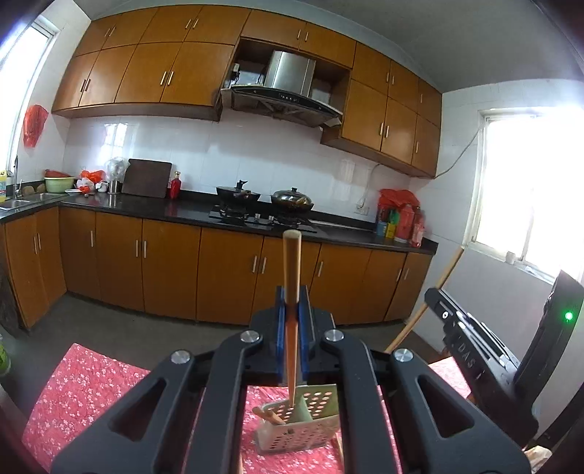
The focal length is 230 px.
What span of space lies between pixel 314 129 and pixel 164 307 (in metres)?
1.804

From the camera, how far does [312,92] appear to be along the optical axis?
1672 millimetres

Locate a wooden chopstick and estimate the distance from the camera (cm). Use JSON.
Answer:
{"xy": [291, 277], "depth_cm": 9.6}

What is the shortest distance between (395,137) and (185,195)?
1766mm

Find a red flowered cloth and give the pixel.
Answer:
(88, 394)

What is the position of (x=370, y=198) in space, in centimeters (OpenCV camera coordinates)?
(76.4, -38.0, 205.6)

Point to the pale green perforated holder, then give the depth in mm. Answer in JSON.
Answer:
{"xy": [299, 427], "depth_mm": 212}

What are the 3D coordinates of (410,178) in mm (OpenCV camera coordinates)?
(1292, -642, 2123)

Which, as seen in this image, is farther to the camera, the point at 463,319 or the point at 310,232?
the point at 310,232

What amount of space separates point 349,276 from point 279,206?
0.698m

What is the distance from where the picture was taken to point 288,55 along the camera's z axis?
1247mm

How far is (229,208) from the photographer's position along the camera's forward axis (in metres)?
1.463

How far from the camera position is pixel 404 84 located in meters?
1.469

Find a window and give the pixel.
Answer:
(529, 190)

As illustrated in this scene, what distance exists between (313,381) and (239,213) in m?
1.455

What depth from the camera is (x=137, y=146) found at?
1.420 meters

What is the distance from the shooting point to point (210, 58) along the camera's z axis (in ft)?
3.558

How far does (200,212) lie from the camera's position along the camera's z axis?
1349 mm

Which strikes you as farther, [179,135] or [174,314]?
[179,135]

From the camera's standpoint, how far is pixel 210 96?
117.4 cm

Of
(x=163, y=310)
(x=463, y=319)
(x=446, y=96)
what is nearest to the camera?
(x=463, y=319)
